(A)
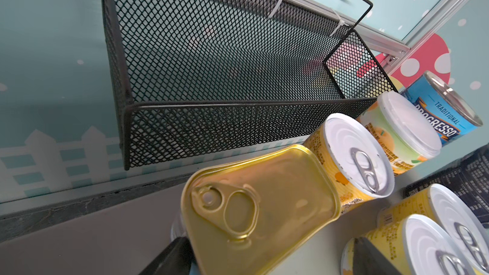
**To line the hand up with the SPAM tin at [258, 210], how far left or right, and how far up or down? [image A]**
0.5 centimeters left / 0.7 centimeters up

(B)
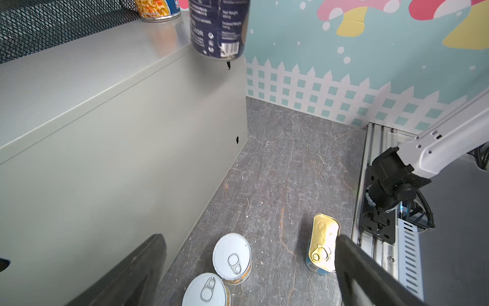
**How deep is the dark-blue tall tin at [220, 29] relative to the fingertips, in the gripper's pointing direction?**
About 17.8 centimeters

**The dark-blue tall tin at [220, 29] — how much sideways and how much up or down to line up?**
3.0 centimeters left / 11.4 centimeters up

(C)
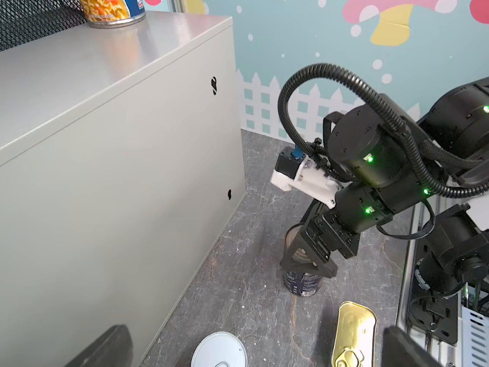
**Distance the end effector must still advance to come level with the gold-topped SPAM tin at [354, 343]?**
About 16.8 centimeters

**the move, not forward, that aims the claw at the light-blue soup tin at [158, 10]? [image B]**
17.0 centimeters left / 16.2 centimeters up

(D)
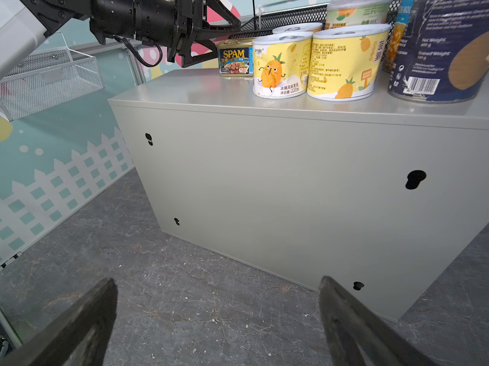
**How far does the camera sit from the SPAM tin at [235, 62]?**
About 36.9 centimeters

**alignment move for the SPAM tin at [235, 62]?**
3.8 centimeters right / 9.1 centimeters up

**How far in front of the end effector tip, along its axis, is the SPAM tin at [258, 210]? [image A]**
About 1.7 centimeters

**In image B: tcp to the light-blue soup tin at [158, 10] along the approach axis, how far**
About 35.1 centimeters

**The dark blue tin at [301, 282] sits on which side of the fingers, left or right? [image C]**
Right

